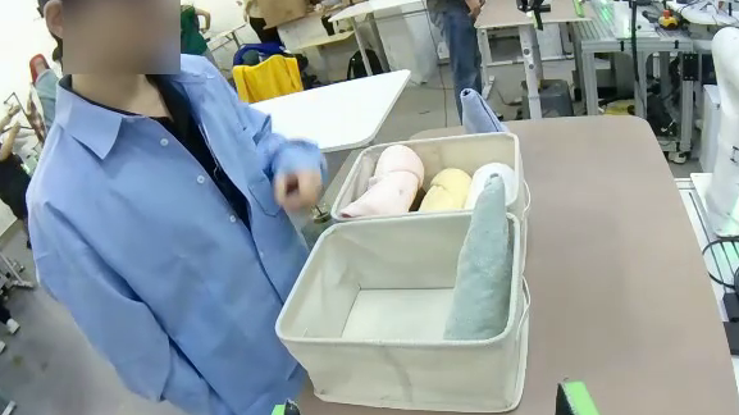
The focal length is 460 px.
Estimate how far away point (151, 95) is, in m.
0.582
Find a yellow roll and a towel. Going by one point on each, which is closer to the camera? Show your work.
Yellow roll: at (448, 190), depth ≈ 76.9 cm
Towel: at (479, 310), depth ≈ 53.7 cm
Compare the depths: 53.7 < 76.9
Answer: towel
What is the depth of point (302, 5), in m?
3.428
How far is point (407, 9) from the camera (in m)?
3.368
